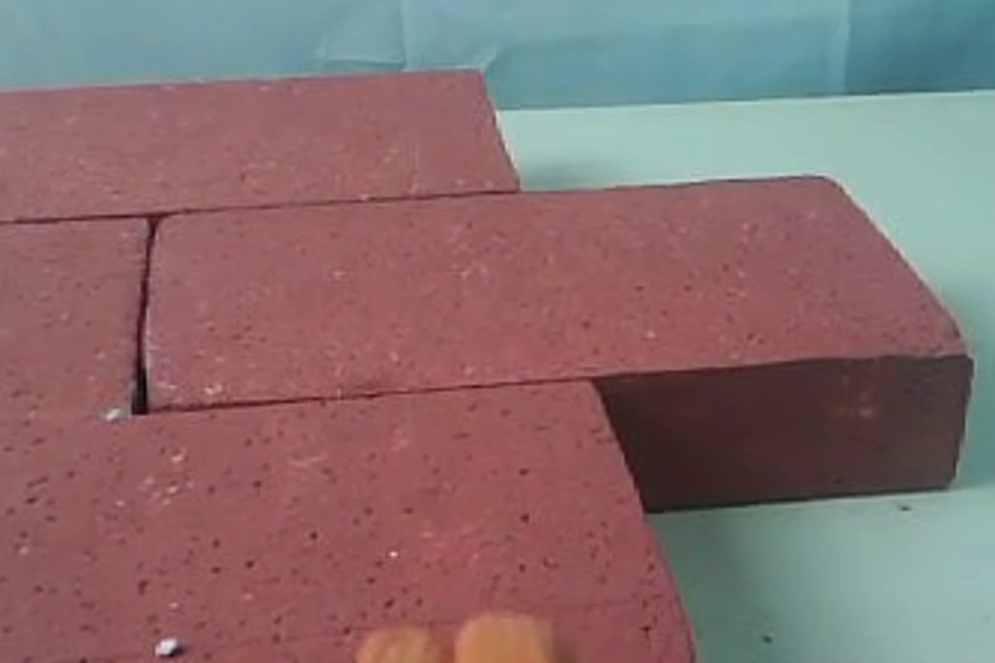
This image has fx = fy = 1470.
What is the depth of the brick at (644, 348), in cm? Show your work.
Real size ≈ 22.9 cm
Endpoints: (149, 379), (957, 329)
Size in the image = √((957 - 149)² + (379 - 329)²) = 810 px
Depth = focal length · real size / size in the image = 1470 · 22.9 / 810 = 41.6 cm
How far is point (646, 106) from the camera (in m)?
0.690
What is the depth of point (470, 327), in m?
0.426
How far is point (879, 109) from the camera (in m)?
0.683
